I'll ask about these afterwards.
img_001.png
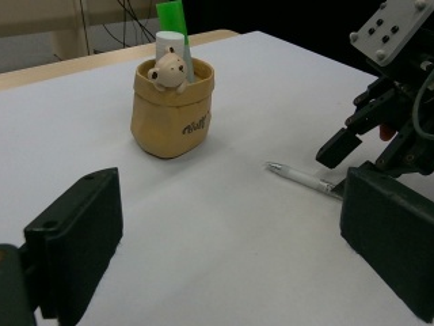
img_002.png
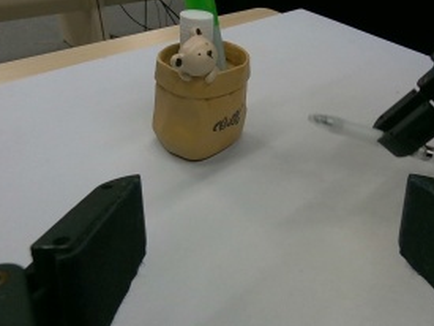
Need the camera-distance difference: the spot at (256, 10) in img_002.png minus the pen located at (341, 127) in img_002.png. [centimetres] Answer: My estimate is 43.1 cm.
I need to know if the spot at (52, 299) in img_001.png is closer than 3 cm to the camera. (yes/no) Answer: No.
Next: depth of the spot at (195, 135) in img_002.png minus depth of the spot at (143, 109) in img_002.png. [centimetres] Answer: Roughly -8.0 cm.
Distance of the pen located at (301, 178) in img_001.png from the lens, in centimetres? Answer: Somewhere near 29.0 cm.
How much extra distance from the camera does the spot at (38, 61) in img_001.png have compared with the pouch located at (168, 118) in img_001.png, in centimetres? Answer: Approximately 169.0 cm.
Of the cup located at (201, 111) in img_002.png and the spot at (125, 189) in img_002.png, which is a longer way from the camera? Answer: My answer is the cup located at (201, 111) in img_002.png.
